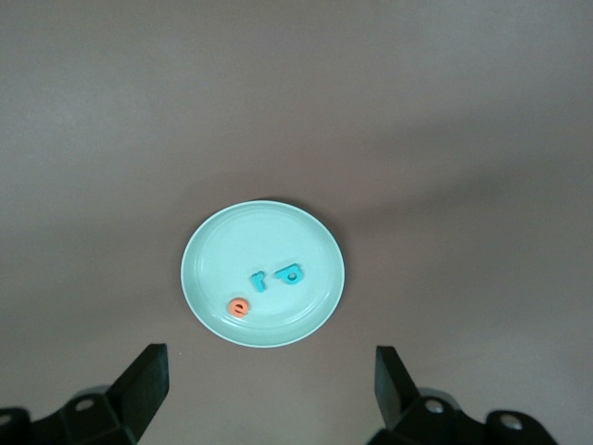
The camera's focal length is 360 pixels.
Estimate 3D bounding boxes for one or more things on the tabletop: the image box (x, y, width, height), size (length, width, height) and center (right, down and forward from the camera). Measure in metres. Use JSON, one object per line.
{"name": "turquoise plate", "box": [182, 200, 163, 148], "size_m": [0.193, 0.191, 0.017], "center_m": [-0.041, 0.068, 0.452]}

